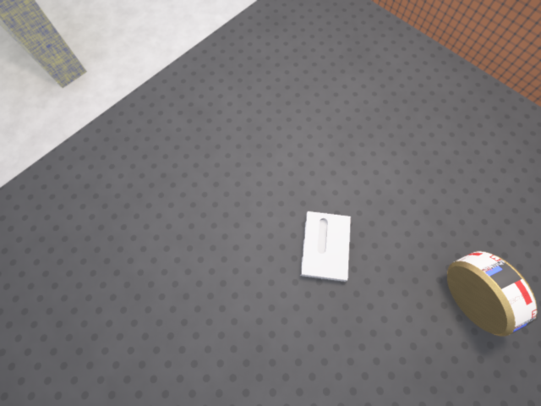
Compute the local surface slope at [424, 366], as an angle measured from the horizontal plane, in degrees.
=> 0°
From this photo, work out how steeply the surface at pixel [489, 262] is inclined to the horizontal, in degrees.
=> 44°
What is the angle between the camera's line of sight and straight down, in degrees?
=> 21°
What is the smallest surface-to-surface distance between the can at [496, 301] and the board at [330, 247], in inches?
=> 4.5 in
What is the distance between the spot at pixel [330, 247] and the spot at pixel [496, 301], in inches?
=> 6.9 in
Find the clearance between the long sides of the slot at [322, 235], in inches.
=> 0.4 in
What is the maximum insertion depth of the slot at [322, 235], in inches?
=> 0.3 in
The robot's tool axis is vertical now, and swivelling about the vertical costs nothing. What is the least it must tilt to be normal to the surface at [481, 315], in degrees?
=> 90°
